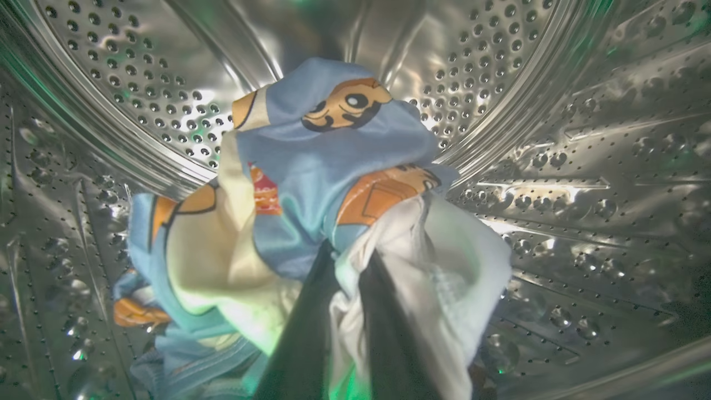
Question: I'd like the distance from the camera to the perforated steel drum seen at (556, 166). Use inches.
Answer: 9.5

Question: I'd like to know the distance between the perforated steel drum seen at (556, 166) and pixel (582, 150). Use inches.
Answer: 0.9

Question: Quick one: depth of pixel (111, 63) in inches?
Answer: 9.6

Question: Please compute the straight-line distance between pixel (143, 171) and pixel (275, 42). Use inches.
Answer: 8.0

